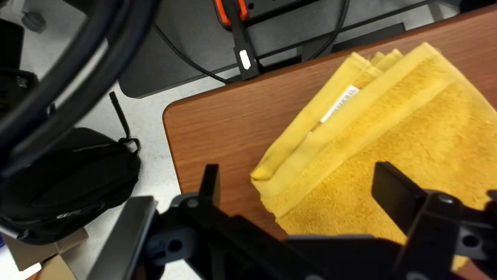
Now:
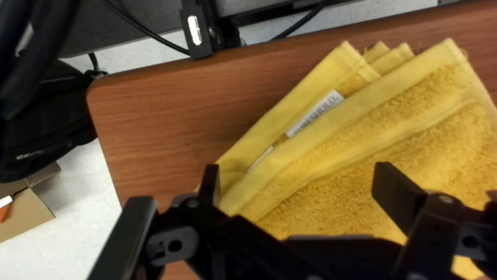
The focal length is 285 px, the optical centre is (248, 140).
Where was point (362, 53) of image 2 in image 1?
[367, 58]
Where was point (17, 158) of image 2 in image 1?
[57, 217]
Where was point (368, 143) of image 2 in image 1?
[383, 121]
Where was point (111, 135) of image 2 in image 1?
[182, 143]
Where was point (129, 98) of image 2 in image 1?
[197, 113]
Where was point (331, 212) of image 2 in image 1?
[363, 183]
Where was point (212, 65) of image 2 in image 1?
[259, 81]
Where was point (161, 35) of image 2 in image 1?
[214, 73]
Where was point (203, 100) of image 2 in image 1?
[253, 108]
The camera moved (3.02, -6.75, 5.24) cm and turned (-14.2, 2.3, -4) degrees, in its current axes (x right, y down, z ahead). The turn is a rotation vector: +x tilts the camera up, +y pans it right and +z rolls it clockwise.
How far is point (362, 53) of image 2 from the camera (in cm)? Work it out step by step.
Match in image 1: (367, 58)
Lens distortion: small
Without the rotation = (367, 58) rotated by (14.2, -2.3, 4) degrees = (374, -14)
Parallax in y = -14 - 53 = -67 px
Pixels from centre = -14 - 140 = -154 px
Depth = (focal length * move down - pixels from centre * move ahead) / parallax = (285 * (-6.75) - (-154) * 5.24) / (-67) = (-1923.75 - (-806.96)) / (-67) = -1116.79 / (-67) = 16.7 cm
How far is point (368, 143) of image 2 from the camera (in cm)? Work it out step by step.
Match in image 1: (383, 121)
Lens distortion: small
Without the rotation = (383, 121) rotated by (14.2, -2.3, 4) degrees = (378, 58)
Parallax in y = 58 - 143 = -85 px
Pixels from centre = 58 - 140 = -82 px
Depth = (focal length * move down - pixels from centre * move ahead) / parallax = (285 * (-6.75) - (-82) * 5.24) / (-85) = (-1923.75 - (-429.68)) / (-85) = -1494.07 / (-85) = 17.6 cm
